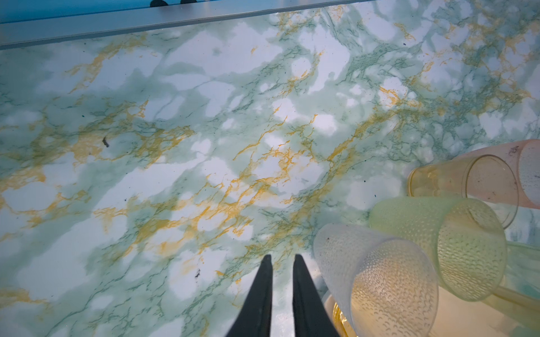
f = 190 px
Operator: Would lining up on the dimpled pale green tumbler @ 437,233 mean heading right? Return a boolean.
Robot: true
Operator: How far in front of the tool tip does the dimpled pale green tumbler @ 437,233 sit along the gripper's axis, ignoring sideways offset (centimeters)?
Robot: 4.9 centimeters
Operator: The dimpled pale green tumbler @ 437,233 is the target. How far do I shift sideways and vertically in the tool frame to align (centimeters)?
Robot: right: 12.9 centimeters; down: 3.3 centimeters
